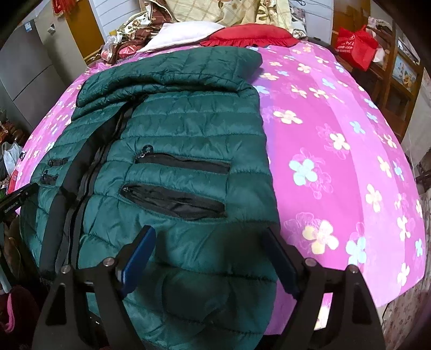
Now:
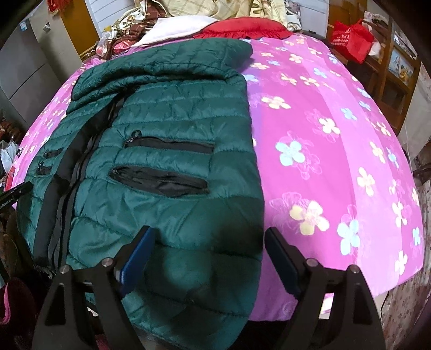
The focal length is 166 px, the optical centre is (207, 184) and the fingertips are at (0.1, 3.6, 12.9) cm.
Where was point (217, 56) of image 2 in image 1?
[229, 67]
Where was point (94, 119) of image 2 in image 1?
[102, 129]
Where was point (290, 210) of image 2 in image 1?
[303, 230]
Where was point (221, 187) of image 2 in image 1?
[238, 211]
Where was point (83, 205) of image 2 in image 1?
[93, 223]
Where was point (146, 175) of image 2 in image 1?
[160, 196]
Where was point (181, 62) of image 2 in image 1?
[193, 72]
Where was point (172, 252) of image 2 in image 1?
[191, 276]
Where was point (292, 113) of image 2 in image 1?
[304, 128]
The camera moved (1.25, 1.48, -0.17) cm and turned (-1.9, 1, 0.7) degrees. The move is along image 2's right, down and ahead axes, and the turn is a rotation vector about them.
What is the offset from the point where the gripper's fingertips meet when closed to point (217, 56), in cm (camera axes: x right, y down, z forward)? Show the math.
Match in image 1: (229, 67)
Lens distortion: too large to triangulate
Depth by eye ~ 21.9 cm
Right of the camera ~ 1.6 cm
Down from the camera ~ -21.7 cm
Offset = (right, down, depth) - fingertips = (1.6, -21.7, 21.9) - (0.1, 3.6, 12.9) = (1.5, -25.3, 9.0) cm
Between the fingers? no
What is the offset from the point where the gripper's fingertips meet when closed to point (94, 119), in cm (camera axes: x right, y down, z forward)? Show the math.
Match in image 1: (102, 129)
Lens distortion: too large to triangulate
Depth by eye ~ 20.9 cm
Right of the camera ~ -18.5 cm
Down from the camera ~ -10.6 cm
Offset = (right, down, depth) - fingertips = (-18.5, -10.6, 20.9) - (0.1, 3.6, 12.9) = (-18.6, -14.2, 8.0) cm
Between the fingers? no
